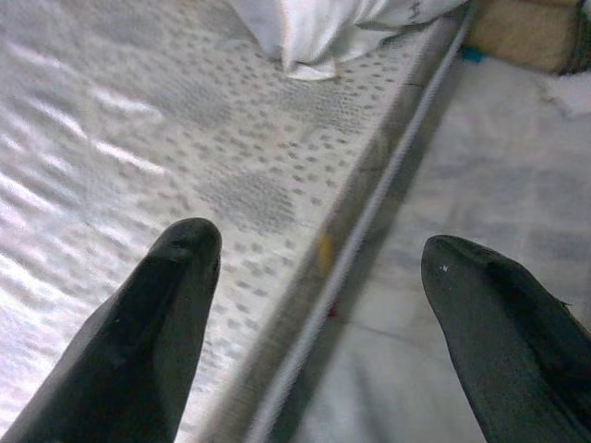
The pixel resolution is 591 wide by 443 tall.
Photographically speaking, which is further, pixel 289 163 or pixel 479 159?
pixel 479 159

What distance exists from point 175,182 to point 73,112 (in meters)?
0.15

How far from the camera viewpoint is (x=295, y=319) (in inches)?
12.66

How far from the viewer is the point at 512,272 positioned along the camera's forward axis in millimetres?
75

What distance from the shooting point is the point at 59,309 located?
31.6cm

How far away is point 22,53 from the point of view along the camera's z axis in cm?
43.6

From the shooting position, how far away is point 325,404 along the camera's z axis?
68.2 cm

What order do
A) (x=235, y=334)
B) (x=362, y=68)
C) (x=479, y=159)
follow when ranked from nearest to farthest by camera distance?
1. (x=235, y=334)
2. (x=362, y=68)
3. (x=479, y=159)

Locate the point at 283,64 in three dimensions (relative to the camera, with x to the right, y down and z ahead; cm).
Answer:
(-2.0, -17.8, 43.2)

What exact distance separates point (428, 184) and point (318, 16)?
56.0 cm

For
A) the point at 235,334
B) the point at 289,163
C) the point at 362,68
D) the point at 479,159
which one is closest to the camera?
the point at 235,334

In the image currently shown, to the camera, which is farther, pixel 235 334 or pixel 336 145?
pixel 336 145

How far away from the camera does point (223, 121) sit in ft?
1.30

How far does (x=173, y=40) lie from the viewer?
44.7 cm

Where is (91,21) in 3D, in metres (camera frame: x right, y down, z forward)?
(-0.253, -0.241, 0.459)

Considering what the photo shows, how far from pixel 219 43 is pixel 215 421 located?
1.291 feet

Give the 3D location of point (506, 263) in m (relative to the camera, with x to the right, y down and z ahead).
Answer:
(0.042, 0.009, 0.077)

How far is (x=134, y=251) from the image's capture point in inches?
13.26

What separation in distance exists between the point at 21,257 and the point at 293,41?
0.33 metres

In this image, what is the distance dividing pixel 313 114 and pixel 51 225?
27.5cm

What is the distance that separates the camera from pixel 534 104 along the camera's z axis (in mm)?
924

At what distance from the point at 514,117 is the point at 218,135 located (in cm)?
81.2

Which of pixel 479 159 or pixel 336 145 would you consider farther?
pixel 479 159
